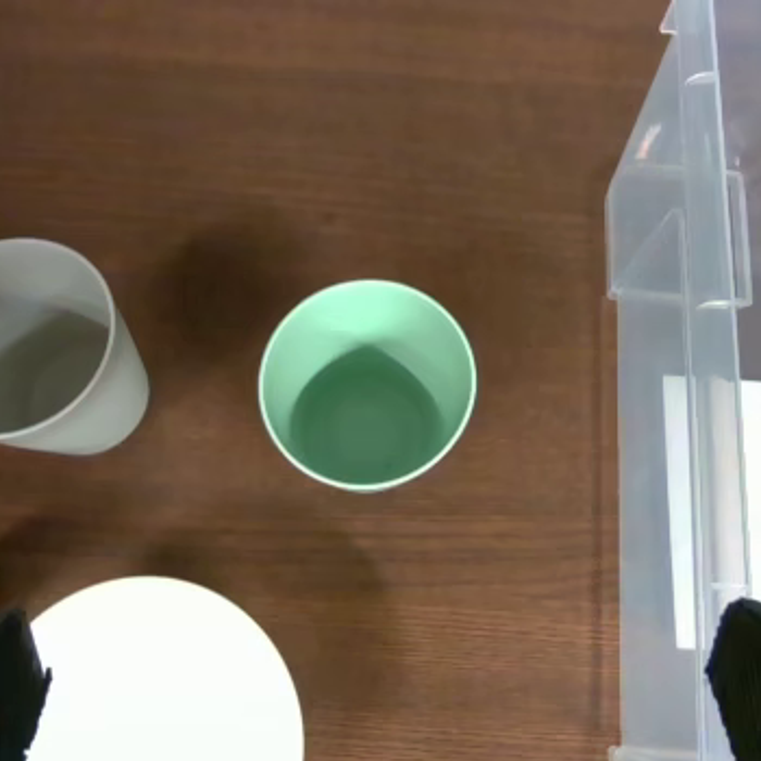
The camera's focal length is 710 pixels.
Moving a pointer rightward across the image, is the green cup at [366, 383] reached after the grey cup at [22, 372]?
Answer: yes
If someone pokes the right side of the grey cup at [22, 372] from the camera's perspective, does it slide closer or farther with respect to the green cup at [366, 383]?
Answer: farther
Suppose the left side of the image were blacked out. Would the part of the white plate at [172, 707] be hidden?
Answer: yes
